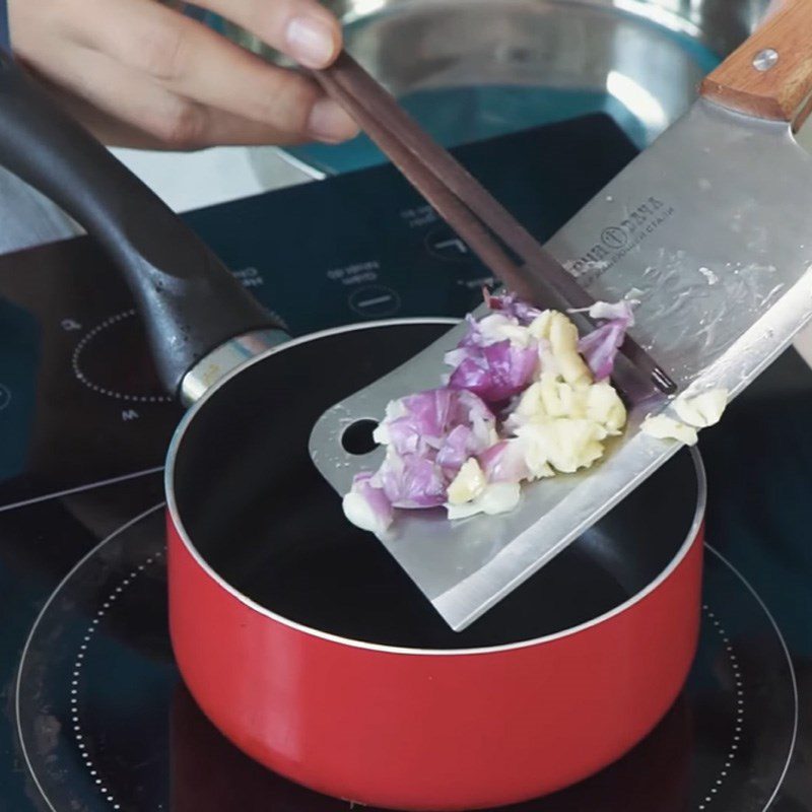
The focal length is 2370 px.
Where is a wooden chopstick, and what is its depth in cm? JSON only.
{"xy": [471, 206], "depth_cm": 70.3}
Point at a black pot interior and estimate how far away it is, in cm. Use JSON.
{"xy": [344, 562], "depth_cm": 74.1}
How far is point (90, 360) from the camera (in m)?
0.822
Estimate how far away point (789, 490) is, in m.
0.768
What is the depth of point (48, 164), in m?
0.762
